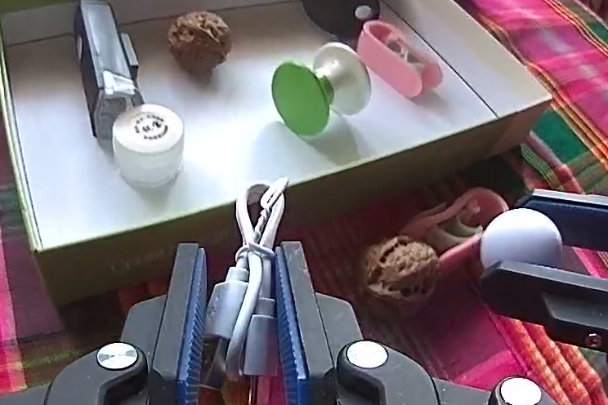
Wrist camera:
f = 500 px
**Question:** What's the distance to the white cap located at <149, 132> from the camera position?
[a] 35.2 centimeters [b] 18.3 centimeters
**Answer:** b

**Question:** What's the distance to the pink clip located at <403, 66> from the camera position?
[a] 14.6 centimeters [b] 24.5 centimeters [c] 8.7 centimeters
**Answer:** b

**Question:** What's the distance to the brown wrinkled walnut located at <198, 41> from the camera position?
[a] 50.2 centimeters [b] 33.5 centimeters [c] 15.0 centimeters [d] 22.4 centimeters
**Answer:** d

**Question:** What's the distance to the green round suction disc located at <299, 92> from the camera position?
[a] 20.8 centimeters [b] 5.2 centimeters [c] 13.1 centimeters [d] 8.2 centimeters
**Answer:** a

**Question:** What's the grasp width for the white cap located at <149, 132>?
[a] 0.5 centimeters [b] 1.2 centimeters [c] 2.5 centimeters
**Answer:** c

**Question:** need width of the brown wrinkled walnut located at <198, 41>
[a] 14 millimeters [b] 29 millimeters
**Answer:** b

